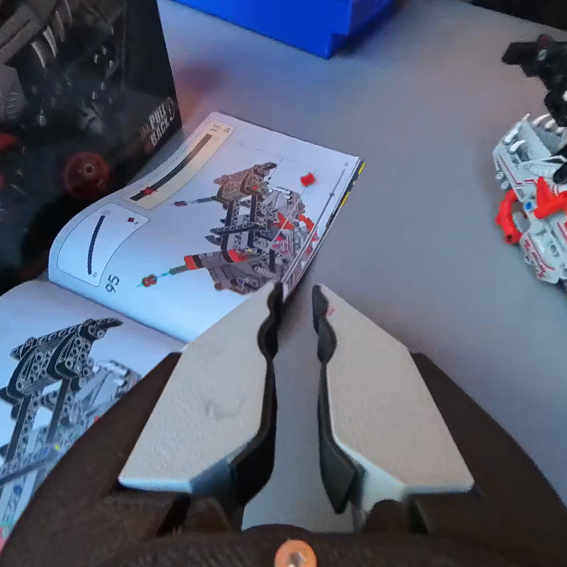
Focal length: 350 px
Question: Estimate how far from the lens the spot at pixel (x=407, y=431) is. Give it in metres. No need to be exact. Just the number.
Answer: 0.07

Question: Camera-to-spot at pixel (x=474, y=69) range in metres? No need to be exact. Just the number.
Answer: 0.38

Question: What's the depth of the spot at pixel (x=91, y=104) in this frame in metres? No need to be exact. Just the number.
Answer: 0.21

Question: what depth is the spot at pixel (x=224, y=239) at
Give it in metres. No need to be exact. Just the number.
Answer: 0.22

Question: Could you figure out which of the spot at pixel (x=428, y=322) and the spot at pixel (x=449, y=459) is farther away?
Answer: spot at pixel (x=428, y=322)

